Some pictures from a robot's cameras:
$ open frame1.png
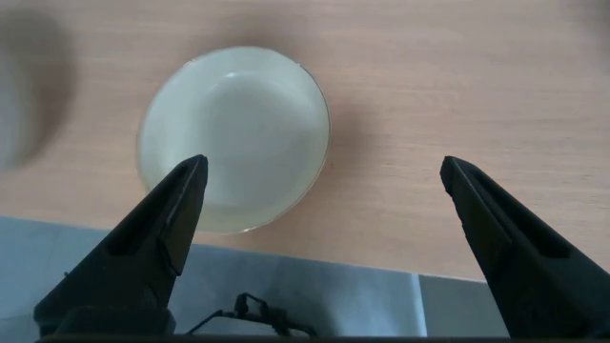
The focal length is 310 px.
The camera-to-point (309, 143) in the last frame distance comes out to 21.6 cm.
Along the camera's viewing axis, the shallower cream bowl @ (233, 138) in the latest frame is 22.4 cm out.
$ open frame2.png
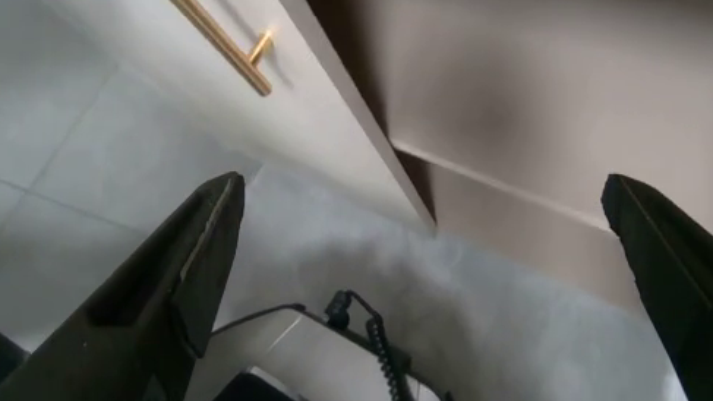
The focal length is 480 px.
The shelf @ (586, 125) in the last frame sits 41.7 cm from the camera.
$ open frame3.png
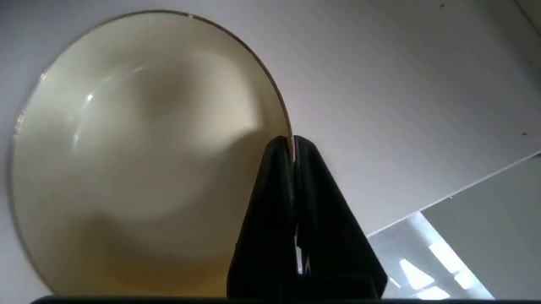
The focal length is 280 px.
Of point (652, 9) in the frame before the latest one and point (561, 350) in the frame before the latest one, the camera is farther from point (561, 350) in the frame before the latest one.
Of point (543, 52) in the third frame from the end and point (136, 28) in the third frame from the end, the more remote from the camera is point (136, 28) in the third frame from the end.
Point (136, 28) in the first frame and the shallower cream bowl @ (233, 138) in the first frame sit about 14.5 cm from each other.
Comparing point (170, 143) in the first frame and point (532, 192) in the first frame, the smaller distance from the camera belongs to point (532, 192) in the first frame.
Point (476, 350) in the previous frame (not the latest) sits 77.1 cm from the camera.
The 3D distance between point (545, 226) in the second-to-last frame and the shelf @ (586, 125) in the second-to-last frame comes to 28.2 cm.
